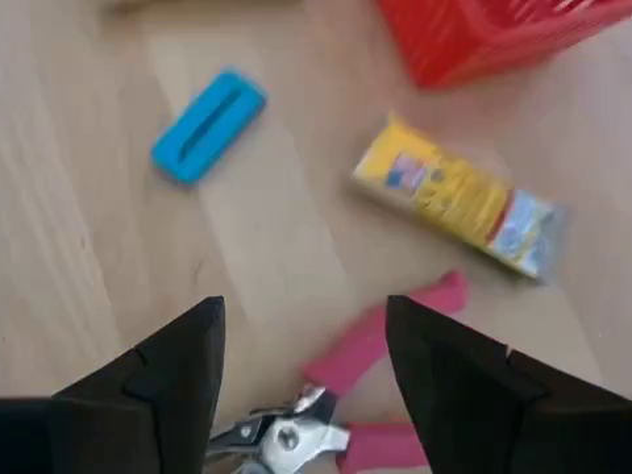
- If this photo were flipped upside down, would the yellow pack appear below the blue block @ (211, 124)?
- no
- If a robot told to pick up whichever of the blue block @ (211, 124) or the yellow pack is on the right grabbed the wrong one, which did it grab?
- the blue block
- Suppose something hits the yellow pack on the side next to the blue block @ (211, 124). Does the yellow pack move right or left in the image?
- right
